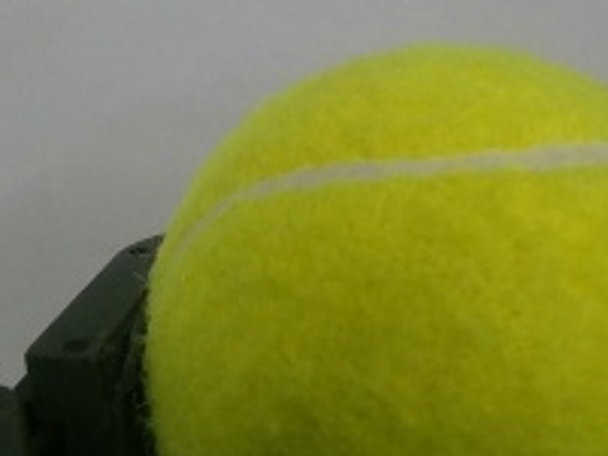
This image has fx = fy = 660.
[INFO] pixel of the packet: Not in frame
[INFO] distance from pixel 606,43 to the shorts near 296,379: Not in the image
[INFO] tennis ball position in the image: 455,342
